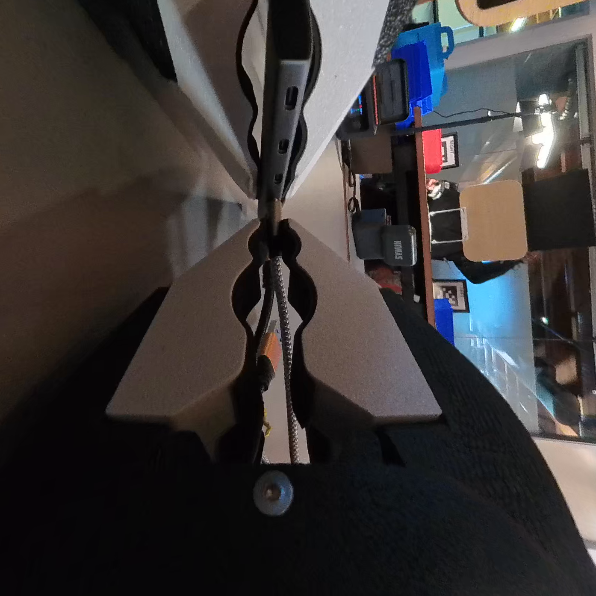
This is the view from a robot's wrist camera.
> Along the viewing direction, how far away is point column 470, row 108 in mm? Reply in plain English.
Point column 470, row 108 sits about 3350 mm away.
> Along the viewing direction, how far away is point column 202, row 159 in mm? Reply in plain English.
Point column 202, row 159 sits about 140 mm away.
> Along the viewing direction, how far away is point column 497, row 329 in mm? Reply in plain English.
Point column 497, row 329 sits about 3678 mm away.
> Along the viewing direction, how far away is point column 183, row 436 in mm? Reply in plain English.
Point column 183, row 436 sits about 63 mm away.
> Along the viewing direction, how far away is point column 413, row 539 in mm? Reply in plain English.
Point column 413, row 539 sits about 51 mm away.
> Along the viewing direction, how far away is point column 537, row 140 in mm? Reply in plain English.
Point column 537, row 140 sits about 1419 mm away.
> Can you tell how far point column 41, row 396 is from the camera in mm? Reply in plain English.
Its depth is about 80 mm.
